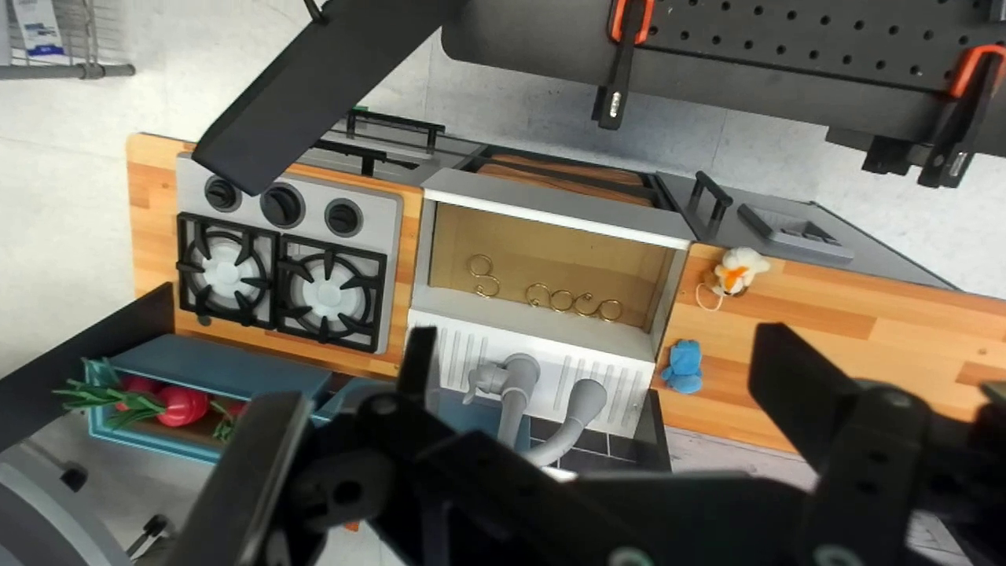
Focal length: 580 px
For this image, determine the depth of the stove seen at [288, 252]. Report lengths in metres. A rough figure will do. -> ~0.75 metres
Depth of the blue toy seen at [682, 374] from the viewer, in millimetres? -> ~718 millimetres
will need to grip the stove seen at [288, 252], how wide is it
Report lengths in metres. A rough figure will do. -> ~0.29 metres
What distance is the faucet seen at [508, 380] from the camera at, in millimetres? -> ~725 millimetres
